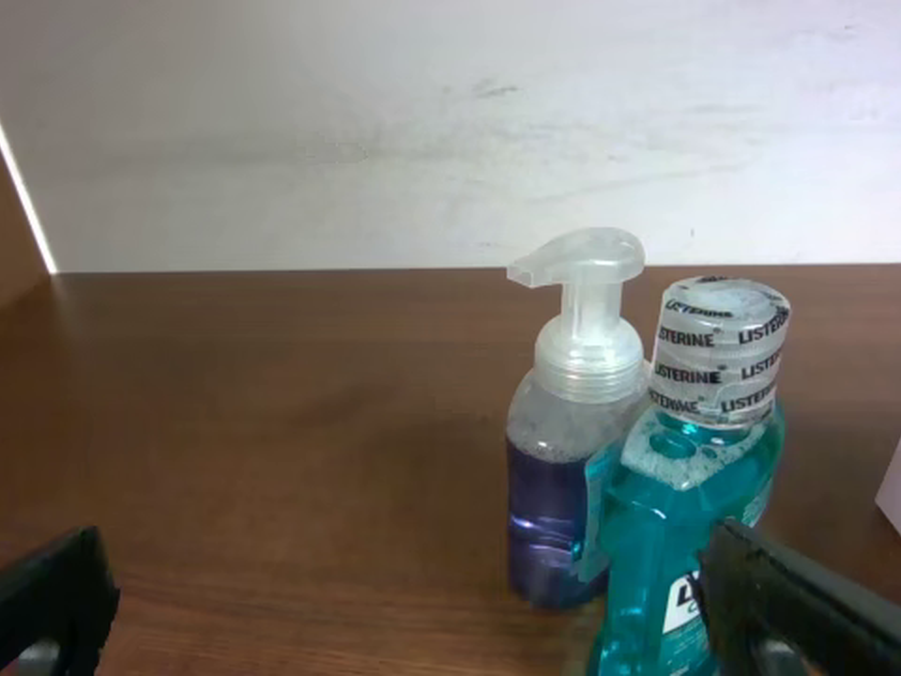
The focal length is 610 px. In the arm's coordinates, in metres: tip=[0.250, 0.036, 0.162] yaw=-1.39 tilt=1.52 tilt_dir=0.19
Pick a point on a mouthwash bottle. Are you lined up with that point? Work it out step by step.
Mouthwash bottle: pixel (691, 477)
Going straight down, the gripper lands: below the image
Gap right in the image ≈ 0.072 m
Gap up in the image ≈ 0.057 m
Image right, in the arm's axes = (cos(yaw), sin(yaw)) = (cos(-1.39), sin(-1.39)) = (0.180, -0.984)
Image up, in the arm's axes = (-sin(yaw), cos(yaw)) = (0.984, 0.180)
Move = gap right × image right + gap up × image up = 0.072 × (0.180, -0.984) + 0.057 × (0.984, 0.180) = (0.069, -0.061) m
Goal = tip + move = (0.250, 0.036) + (0.069, -0.061) = (0.319, -0.025) m
Length of the move = √(0.069² + (-0.061)²) = 0.092 m
Lined up (within 0.02 m)? 0.092 ≥ 0.02, so no
